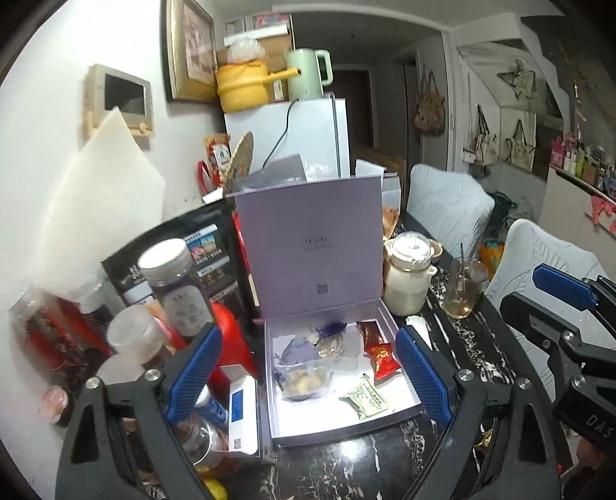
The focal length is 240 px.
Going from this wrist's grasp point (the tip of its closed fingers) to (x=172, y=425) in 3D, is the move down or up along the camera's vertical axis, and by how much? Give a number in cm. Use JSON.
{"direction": "down", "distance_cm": 1.9}

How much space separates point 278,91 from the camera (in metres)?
0.906

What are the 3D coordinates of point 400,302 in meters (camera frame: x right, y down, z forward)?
(0.179, 0.080, 0.421)

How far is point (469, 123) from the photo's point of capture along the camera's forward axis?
53.01 inches

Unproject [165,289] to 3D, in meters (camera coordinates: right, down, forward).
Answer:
(-0.141, 0.030, 0.206)

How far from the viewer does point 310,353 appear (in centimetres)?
35.5

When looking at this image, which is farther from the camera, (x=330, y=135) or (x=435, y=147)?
(x=435, y=147)

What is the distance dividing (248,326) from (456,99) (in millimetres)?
2062

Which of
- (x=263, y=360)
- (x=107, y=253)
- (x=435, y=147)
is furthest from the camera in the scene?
(x=435, y=147)

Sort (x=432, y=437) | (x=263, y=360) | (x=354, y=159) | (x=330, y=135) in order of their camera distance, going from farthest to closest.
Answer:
1. (x=354, y=159)
2. (x=330, y=135)
3. (x=263, y=360)
4. (x=432, y=437)

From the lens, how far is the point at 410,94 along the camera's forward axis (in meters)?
2.186

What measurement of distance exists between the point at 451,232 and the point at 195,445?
792 mm

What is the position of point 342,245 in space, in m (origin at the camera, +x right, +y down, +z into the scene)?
(0.057, -0.023, 0.371)

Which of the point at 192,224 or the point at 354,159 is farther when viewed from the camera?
the point at 354,159

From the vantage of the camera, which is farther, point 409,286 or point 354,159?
point 354,159

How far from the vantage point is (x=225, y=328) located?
0.282 metres

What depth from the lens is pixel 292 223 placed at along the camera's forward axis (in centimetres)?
34.7

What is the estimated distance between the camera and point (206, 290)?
1.116 feet

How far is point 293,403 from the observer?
32.3 cm

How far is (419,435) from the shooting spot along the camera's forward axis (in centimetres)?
24.7

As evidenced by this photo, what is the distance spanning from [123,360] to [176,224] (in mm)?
210

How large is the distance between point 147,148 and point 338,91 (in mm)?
3576

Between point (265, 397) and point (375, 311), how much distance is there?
0.258 metres

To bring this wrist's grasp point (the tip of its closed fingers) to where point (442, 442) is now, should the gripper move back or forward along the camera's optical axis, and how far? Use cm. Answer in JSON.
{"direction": "back", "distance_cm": 8.6}

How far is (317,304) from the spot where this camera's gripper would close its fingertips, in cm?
28.6

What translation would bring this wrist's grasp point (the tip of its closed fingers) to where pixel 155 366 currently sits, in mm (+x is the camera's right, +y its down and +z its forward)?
(-148, 69, 50)

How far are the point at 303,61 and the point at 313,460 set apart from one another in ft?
3.896
